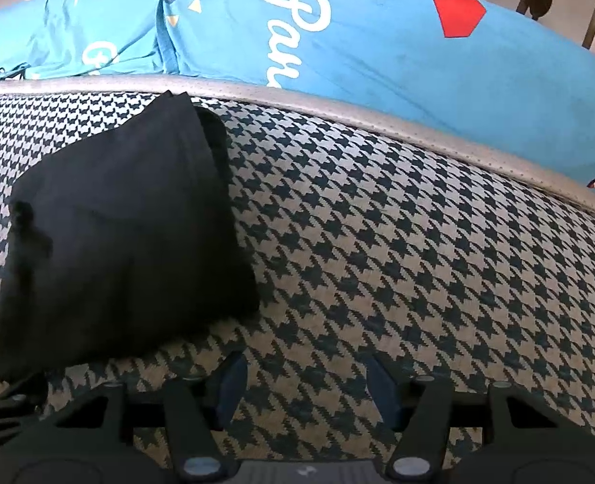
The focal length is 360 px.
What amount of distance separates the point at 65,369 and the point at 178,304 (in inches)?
3.59

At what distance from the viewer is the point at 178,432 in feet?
0.211

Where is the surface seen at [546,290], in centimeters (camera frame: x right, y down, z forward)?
(19.9, 3.4, 23.4)

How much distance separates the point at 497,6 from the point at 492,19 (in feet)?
0.082

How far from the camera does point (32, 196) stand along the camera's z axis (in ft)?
0.836

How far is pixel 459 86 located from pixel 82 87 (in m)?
0.499

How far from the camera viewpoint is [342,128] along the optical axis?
356 millimetres

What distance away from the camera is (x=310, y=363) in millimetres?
200

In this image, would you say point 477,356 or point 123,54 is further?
point 123,54

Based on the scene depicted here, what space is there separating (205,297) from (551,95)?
401 mm

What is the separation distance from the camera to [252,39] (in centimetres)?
36.8

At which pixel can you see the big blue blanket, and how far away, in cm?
(398,54), 33.7 cm

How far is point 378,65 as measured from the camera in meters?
0.349

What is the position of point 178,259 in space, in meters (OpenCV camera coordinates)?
(-0.072, 0.009, 0.207)

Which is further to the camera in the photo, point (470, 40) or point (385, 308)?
point (470, 40)

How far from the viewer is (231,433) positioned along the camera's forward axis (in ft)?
0.554

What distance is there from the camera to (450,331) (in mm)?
214

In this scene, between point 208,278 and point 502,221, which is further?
point 502,221
